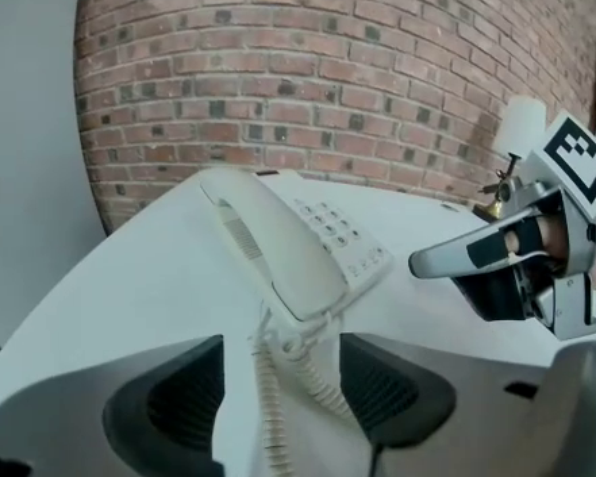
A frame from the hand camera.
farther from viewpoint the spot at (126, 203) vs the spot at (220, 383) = spot at (126, 203)
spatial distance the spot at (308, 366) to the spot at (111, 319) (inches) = 7.2
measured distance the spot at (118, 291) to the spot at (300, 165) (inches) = 19.3
